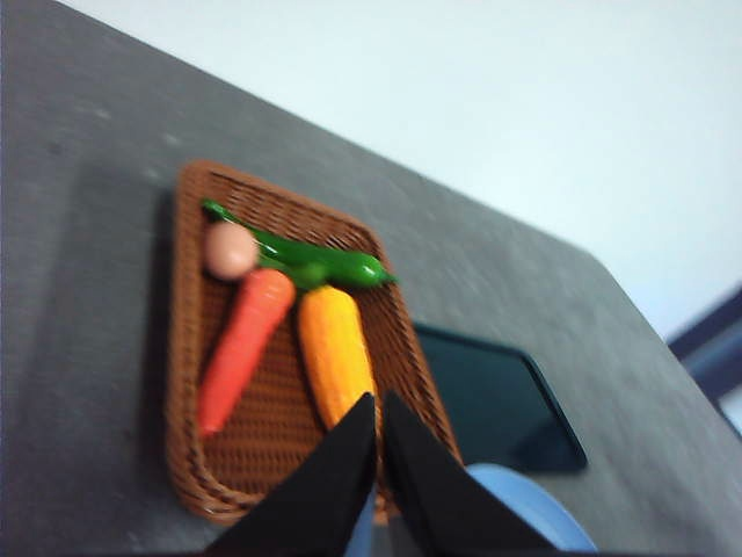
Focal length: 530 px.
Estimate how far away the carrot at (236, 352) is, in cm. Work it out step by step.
Physical size ≈ 3.0 cm
Edge pixels: (218, 343), (258, 363)
Size in pixels = √((258 - 218)² + (363 - 343)²) = 45 px
Distance from the camera = focal length × physical size / size in pixels = 530 × 3.0 / 45 = 35.3 cm
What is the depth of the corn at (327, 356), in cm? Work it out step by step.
Physical size ≈ 4.7 cm
Edge pixels: (305, 362), (367, 348)
Size in pixels = √((367 - 305)² + (362 - 348)²) = 64 px
Distance from the camera = focal length × physical size / size in pixels = 530 × 4.7 / 64 = 38.9 cm
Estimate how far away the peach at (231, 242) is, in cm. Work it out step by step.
Physical size ≈ 4.6 cm
Edge pixels: (231, 222), (231, 280)
Size in pixels = 280 - 222 = 58 px
Distance from the camera = focal length × physical size / size in pixels = 530 × 4.6 / 58 = 42.0 cm
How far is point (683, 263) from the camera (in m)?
1.306
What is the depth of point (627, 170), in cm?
102.6
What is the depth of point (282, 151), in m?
0.669
